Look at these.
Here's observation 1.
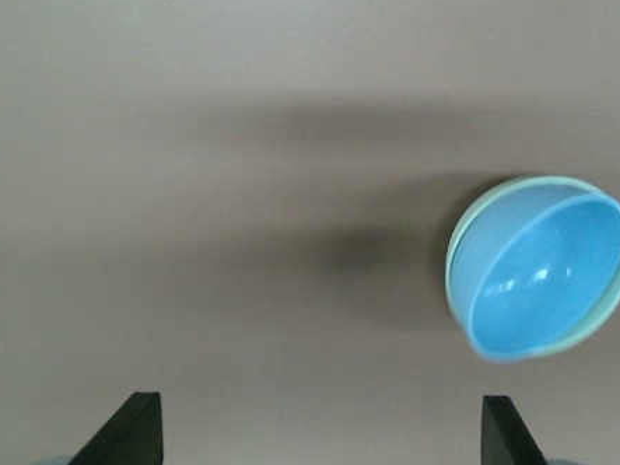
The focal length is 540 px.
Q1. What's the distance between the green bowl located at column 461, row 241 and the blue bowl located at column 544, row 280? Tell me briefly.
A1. Looks like 8.7 cm.

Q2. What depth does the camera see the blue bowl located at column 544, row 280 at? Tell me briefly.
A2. Its depth is about 39.7 cm.

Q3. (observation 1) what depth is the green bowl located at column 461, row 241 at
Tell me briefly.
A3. Roughly 36.3 cm.

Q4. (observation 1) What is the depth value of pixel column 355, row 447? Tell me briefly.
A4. Looks like 48.5 cm.

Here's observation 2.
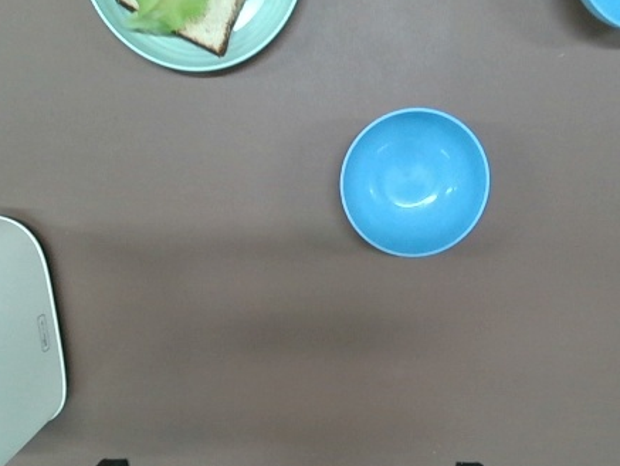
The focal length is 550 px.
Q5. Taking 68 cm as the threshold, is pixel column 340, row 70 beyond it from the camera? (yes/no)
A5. no

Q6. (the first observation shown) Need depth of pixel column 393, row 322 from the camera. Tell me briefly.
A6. Roughly 44.0 cm.

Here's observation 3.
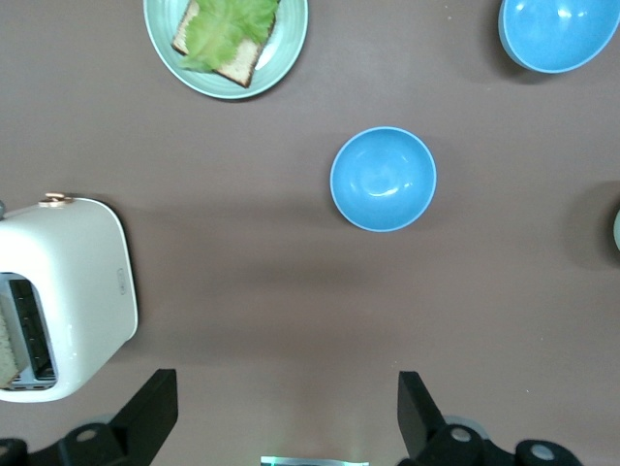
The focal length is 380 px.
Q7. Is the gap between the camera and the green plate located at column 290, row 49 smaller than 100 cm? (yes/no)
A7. yes

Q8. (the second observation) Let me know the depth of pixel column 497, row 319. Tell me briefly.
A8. Maybe 57.0 cm.

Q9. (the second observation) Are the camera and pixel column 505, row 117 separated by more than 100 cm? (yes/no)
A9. no

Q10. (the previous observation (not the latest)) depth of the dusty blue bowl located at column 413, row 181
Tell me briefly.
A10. Around 53.4 cm.

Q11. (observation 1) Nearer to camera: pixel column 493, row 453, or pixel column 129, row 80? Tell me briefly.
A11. Closer: pixel column 493, row 453

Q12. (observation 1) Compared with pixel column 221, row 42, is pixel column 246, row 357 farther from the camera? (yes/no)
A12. yes

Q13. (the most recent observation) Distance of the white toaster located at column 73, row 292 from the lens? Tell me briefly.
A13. Looks like 42.5 cm.

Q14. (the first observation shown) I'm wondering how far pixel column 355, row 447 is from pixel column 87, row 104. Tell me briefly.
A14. Estimated: 35.2 cm.

